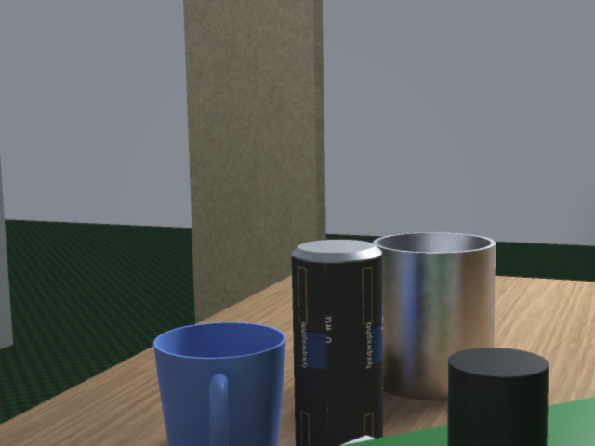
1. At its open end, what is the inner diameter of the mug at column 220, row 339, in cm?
7.8 centimeters
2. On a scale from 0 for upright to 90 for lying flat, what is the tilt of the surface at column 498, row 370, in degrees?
90°
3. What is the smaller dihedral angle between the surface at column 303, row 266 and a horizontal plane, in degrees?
90°
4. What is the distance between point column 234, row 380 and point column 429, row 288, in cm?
18.3 centimeters
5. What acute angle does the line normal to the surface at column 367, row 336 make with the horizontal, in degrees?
0°
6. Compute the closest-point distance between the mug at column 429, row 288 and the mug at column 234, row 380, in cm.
11.4 centimeters
